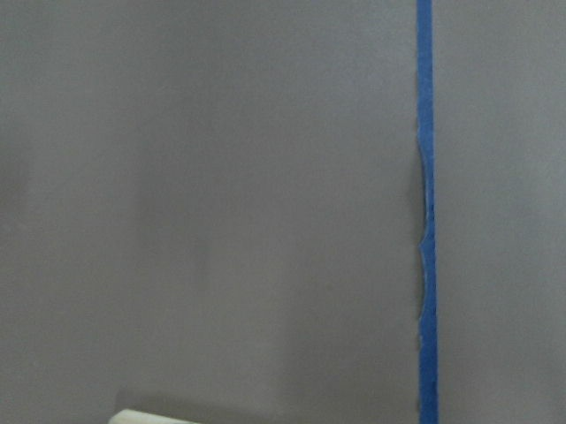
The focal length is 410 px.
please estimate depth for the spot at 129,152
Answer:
The depth is 267 mm.
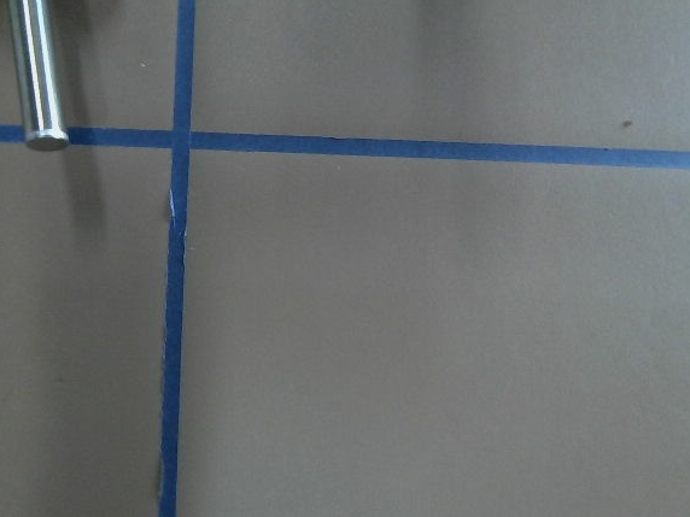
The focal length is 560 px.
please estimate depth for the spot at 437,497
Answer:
The depth is 324 mm.
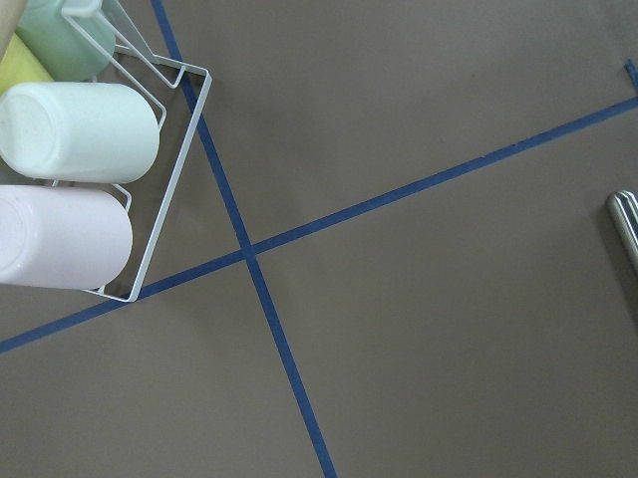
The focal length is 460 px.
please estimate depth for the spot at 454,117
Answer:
The depth is 436 mm.
